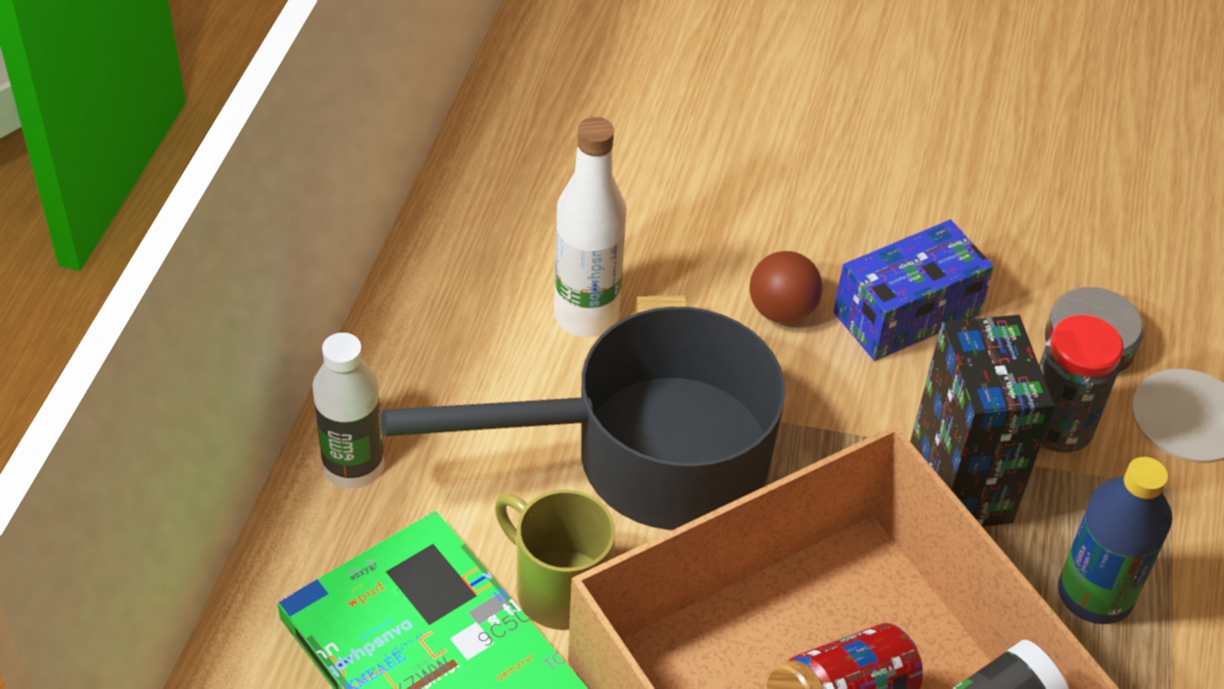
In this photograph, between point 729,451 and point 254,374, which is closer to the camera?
point 254,374

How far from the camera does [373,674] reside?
1487 millimetres

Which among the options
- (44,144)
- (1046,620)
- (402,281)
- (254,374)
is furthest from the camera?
(44,144)

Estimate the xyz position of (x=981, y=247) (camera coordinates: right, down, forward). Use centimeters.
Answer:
(35.3, -9.2, 184.0)

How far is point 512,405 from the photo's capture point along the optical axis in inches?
61.35

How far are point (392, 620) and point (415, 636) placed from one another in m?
0.023

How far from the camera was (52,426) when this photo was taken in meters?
1.198

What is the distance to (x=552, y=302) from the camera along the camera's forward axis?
1773 millimetres

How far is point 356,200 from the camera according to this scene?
1693mm

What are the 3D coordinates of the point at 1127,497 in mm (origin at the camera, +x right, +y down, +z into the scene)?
(396, 118, 1476)

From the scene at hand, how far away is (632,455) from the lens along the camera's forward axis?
1.549 meters

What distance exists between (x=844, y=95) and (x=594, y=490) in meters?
0.564

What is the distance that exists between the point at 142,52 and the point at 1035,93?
1600 mm

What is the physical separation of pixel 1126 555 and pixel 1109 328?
0.217m

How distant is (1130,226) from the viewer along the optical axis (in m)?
1.867

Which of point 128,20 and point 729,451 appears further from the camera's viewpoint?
point 128,20

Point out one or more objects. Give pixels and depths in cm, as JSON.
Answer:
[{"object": "pot", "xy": [656, 410], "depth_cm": 169.1}, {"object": "mug", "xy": [557, 543], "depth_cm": 158.4}]

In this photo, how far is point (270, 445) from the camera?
161.9 cm
